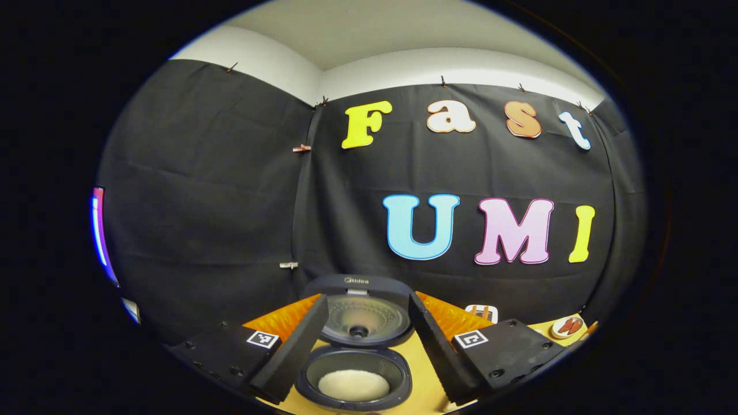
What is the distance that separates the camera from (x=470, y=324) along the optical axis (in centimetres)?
7.9

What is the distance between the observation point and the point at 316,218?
0.960 metres

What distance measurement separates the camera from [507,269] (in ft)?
1.801

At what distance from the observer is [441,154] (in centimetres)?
73.8

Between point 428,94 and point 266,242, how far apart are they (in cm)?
124.3

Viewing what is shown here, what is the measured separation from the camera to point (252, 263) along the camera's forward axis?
2.299ft

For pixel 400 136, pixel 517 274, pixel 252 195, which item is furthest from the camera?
pixel 400 136

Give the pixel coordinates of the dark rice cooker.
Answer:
(354, 369)

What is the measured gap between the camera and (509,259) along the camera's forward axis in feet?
1.812

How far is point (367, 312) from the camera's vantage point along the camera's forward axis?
0.280 meters

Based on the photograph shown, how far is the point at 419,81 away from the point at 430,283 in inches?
48.95

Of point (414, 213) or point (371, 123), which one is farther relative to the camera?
point (371, 123)

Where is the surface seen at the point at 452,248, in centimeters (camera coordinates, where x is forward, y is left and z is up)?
(66.7, -33.4, -17.3)

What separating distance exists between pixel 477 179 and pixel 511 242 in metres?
0.327

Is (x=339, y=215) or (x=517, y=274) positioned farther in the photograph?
(x=339, y=215)

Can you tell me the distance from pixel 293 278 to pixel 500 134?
4.361 ft

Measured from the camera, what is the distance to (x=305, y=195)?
990mm

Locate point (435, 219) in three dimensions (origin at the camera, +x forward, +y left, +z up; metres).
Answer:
(0.716, -0.274, -0.046)
